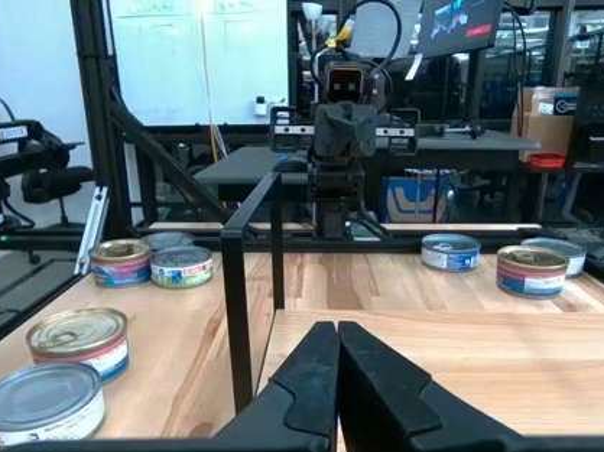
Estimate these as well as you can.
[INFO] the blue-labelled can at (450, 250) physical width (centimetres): 7.9
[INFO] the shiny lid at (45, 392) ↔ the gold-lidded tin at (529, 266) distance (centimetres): 54.0
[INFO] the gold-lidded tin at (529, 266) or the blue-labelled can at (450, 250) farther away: blue-labelled can
